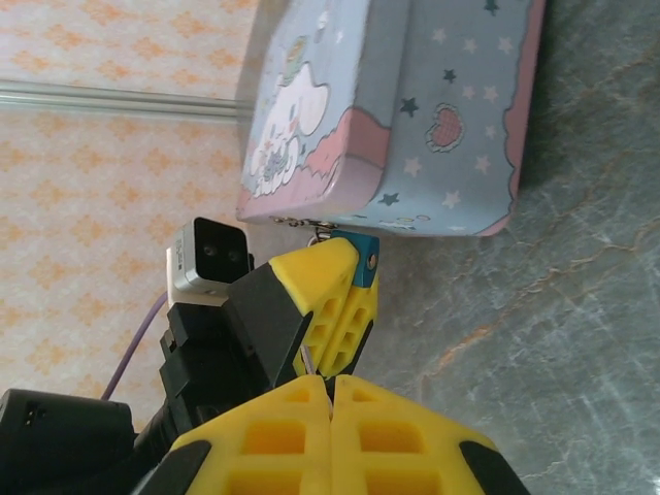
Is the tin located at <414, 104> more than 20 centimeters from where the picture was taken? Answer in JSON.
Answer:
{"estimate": false}
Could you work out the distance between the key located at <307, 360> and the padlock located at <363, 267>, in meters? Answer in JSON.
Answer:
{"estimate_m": 0.049}
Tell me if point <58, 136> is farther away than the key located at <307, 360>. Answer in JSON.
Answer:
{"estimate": true}
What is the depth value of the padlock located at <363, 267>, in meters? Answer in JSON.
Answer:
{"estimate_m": 0.187}
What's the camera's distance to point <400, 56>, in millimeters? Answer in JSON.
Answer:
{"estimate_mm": 125}
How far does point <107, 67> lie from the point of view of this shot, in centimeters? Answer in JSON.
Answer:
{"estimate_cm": 71.9}
